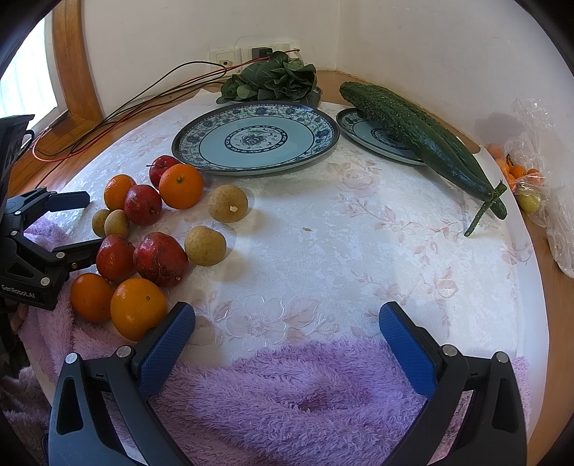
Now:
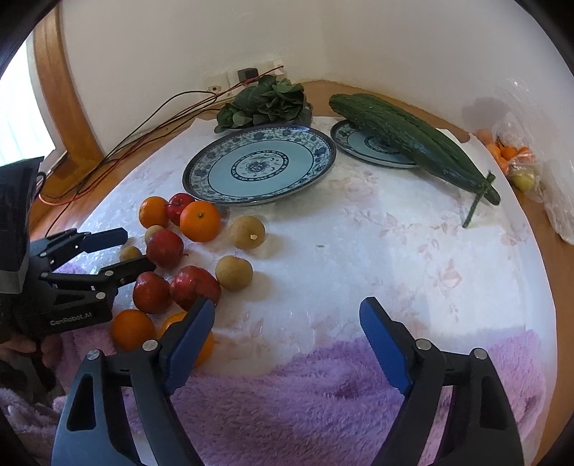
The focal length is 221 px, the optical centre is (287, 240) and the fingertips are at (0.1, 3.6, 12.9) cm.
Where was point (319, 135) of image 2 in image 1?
[324, 117]
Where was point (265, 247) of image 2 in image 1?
[246, 223]
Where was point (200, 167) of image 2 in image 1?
[193, 134]
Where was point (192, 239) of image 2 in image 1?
[168, 203]
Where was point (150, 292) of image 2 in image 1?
[113, 257]
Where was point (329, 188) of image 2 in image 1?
[326, 171]
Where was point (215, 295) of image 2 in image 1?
[180, 267]
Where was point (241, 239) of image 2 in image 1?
[219, 209]
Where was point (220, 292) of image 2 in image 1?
[186, 265]
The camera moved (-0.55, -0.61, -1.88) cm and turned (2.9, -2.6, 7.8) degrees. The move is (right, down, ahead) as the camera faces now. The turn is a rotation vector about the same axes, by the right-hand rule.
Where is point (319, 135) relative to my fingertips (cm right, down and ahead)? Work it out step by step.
Same point in image 1: (324, 117)
Lens distortion: too large to triangulate
Estimated depth: about 25.0 cm
Right of the camera: about 4.0 cm
Down from the camera: about -13.1 cm
Offset = (right, down, depth) - fingertips = (4.0, -13.1, 25.0) - (0.1, 3.6, 12.9) = (3.9, -16.7, 12.1) cm
Between the fingers? no
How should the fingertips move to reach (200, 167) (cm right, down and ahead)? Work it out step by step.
Same point in image 1: (193, 134)
Lens distortion: too large to triangulate
Estimated depth: about 24.8 cm
Right of the camera: about -10.9 cm
Down from the camera: about -9.1 cm
Offset = (right, down, depth) - fingertips = (-10.9, -9.1, 24.8) - (0.1, 3.6, 12.9) = (-11.0, -12.7, 11.9) cm
Between the fingers? no
